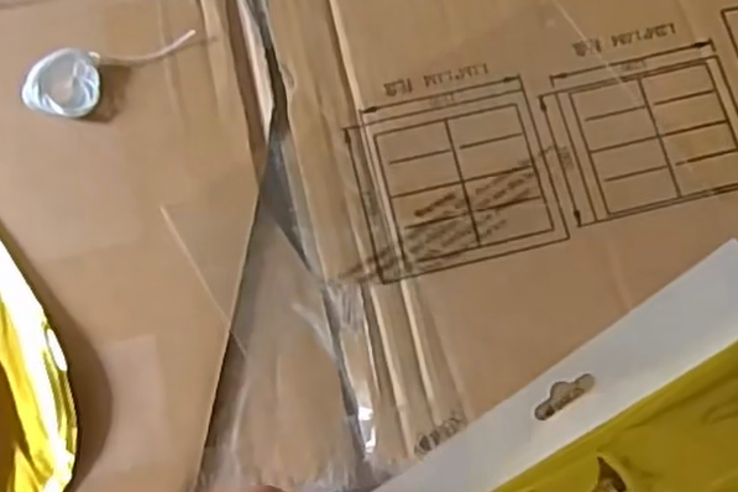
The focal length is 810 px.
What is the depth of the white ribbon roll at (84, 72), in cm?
35.4
